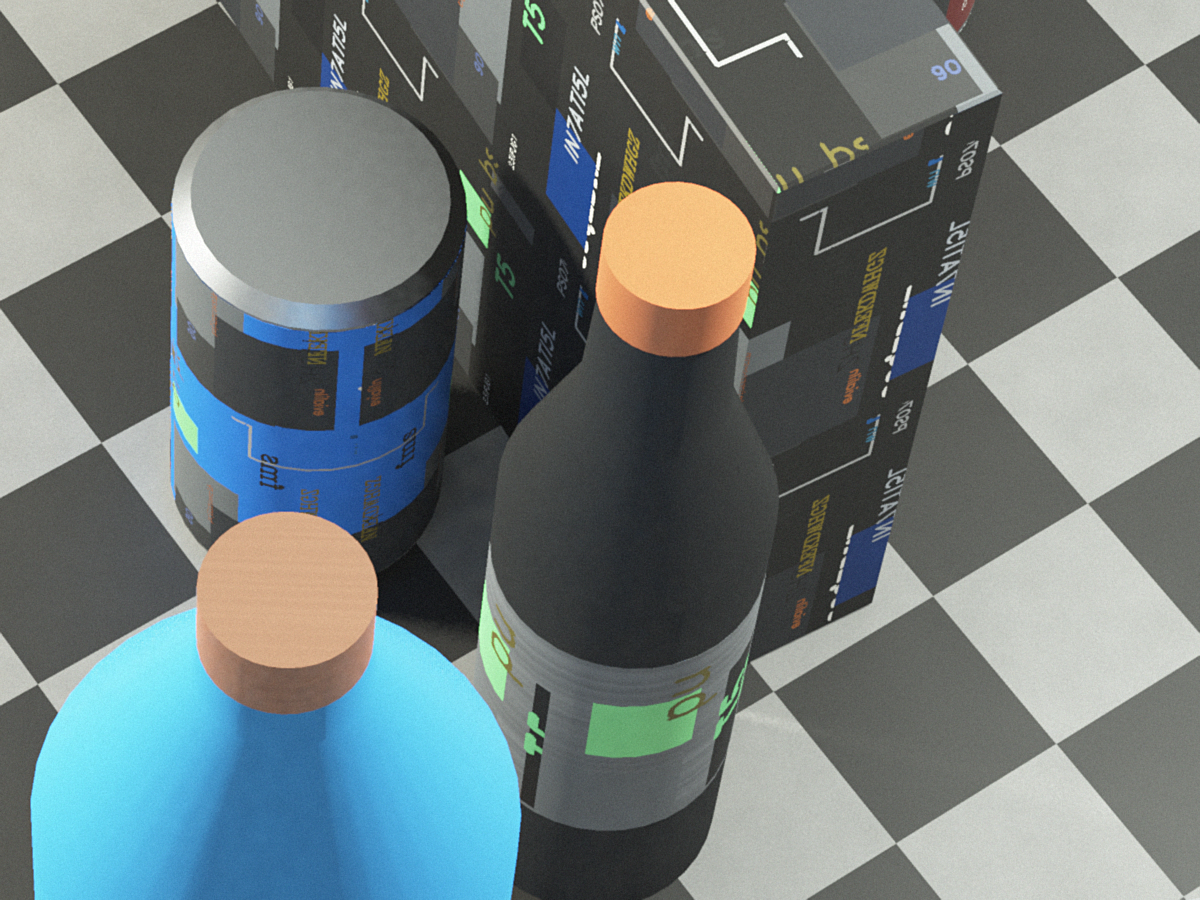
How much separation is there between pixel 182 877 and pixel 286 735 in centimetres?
3.8

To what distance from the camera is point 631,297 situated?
92.8 centimetres

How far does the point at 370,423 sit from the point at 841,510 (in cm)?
11.2

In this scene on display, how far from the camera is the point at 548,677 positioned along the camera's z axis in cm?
102.9

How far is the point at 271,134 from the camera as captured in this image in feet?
3.520

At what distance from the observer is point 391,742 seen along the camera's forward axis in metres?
0.820

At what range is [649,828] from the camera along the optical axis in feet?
3.555

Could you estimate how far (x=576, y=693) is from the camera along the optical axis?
102.9cm

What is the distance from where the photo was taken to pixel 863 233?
1.001 metres

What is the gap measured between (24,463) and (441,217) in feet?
0.509

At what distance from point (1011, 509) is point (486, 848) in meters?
0.358

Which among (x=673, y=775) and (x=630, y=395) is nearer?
(x=630, y=395)

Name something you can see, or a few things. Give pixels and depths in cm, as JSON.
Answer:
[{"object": "can", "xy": [314, 317], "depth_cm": 105.1}]

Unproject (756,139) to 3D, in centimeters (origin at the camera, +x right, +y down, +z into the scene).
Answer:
(3.2, -6.3, 97.2)

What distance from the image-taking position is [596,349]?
955 mm

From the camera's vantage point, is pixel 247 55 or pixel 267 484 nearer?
pixel 267 484

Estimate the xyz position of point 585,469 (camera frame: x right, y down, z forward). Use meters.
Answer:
(-0.003, 0.004, 0.979)
